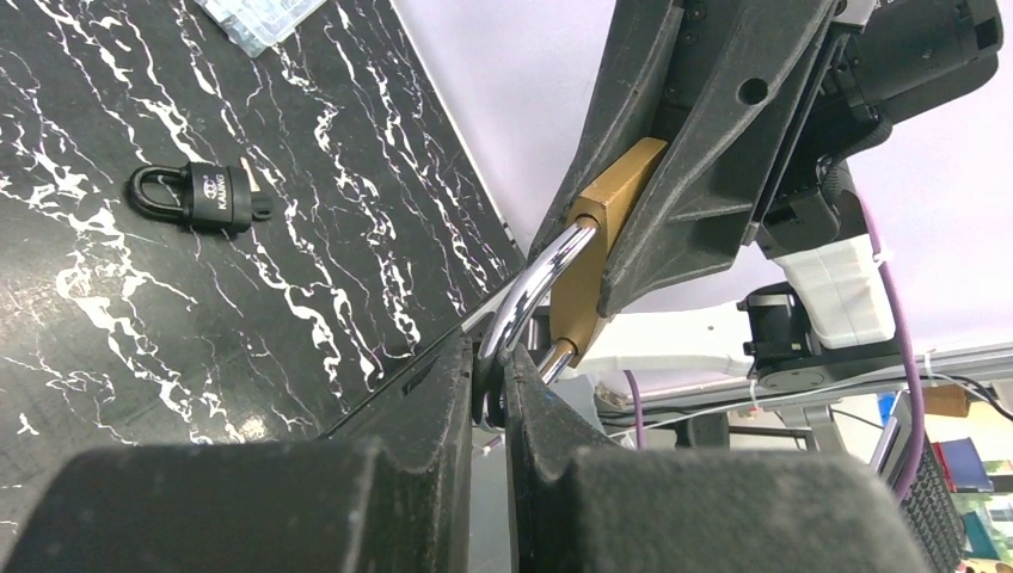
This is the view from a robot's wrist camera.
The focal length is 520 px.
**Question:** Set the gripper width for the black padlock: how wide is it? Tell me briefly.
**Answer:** I'd put it at 5.4 centimeters.

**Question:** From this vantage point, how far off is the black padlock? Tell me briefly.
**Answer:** Roughly 43.4 centimeters from the viewpoint.

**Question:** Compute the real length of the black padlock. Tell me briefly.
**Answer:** It's 11.0 centimeters long.

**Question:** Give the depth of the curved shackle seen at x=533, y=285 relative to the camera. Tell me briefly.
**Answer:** Approximately 13.9 centimeters.

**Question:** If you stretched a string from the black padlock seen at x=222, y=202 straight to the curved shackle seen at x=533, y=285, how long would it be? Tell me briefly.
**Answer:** 38.9 centimeters

